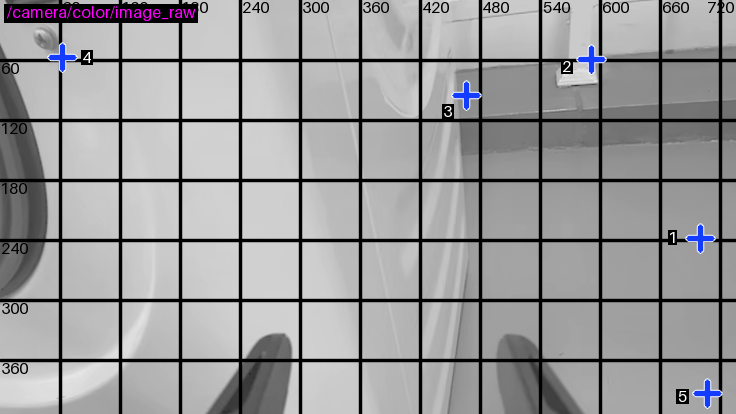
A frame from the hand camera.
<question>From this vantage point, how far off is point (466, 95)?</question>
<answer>112.5 centimetres or so.</answer>
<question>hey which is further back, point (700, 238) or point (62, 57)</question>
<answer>Point (700, 238) is deeper.</answer>
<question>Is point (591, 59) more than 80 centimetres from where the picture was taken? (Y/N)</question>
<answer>Y</answer>
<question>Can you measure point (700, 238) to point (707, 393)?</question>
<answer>That's roughly 28.5 centimetres.</answer>
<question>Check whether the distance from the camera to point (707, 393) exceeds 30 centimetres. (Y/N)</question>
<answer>Y</answer>
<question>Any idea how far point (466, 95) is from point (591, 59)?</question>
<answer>About 28.9 centimetres apart.</answer>
